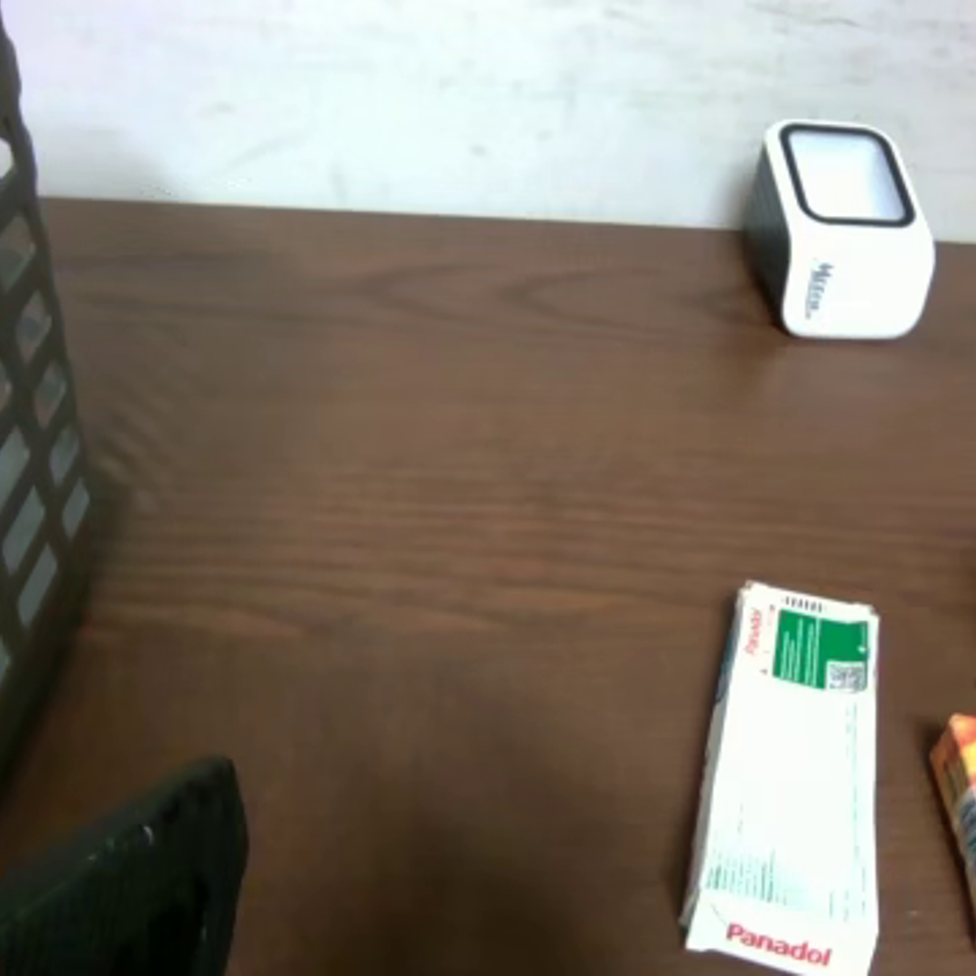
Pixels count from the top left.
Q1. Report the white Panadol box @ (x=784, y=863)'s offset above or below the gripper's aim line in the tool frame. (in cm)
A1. It's 13.8cm down in the gripper's frame.

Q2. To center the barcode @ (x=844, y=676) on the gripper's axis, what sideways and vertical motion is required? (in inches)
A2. It's 3.1in to the right and 4.9in down.

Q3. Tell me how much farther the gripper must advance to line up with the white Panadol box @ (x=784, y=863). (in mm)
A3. Something like 111mm.

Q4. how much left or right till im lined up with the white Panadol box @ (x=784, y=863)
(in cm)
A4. Estimate: 4.9cm to the right.

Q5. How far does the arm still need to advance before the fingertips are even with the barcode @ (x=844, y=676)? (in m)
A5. That'd be 0.179m.

